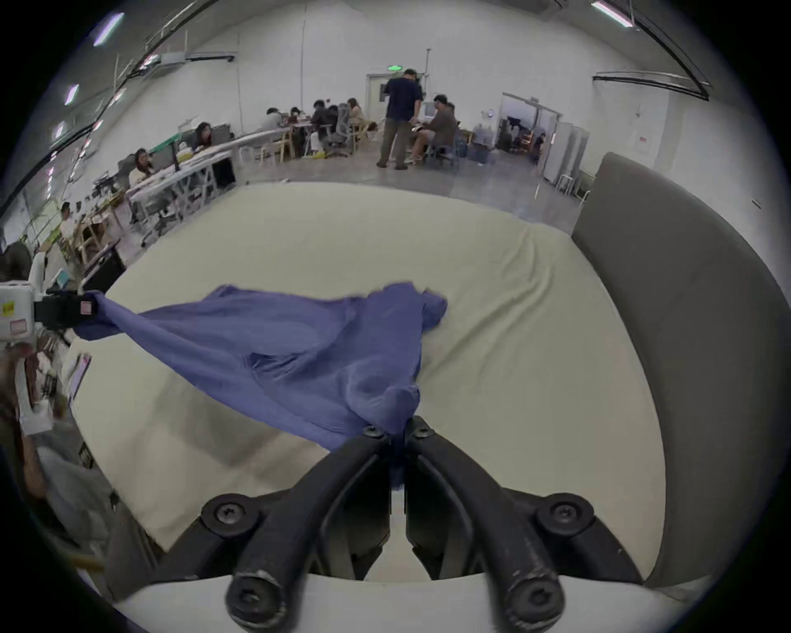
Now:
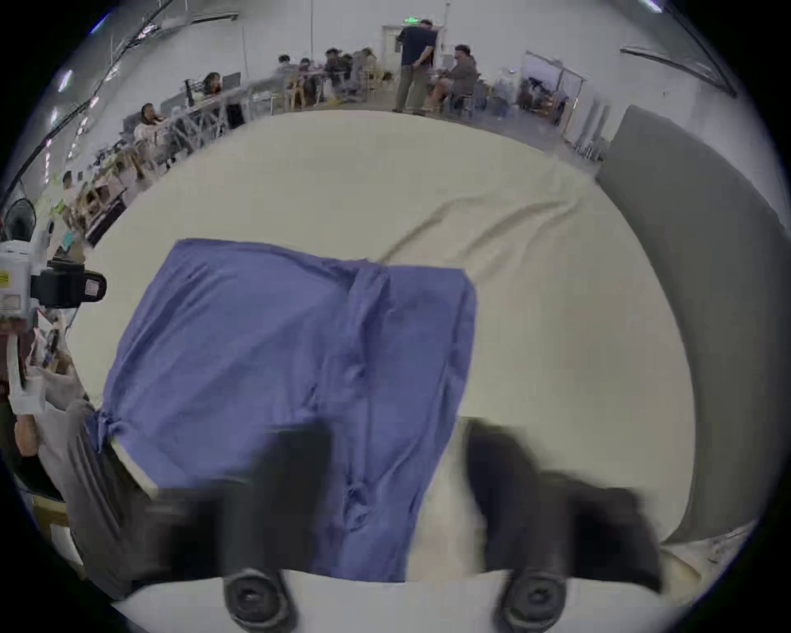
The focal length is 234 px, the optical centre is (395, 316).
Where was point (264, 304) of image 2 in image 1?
[251, 439]
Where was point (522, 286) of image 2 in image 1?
[473, 413]
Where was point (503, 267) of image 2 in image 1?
[456, 395]
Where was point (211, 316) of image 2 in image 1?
[210, 441]
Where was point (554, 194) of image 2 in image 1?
[527, 277]
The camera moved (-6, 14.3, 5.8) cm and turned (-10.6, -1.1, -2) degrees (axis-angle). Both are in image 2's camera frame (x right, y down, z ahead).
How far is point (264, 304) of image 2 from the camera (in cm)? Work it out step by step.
Match in image 1: (251, 439)
Lens distortion: too large to triangulate
Estimated depth ≈ 26.5 cm
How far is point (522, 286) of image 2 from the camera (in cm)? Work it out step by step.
Match in image 1: (473, 413)
Lens distortion: too large to triangulate
Estimated depth ≈ 32.0 cm
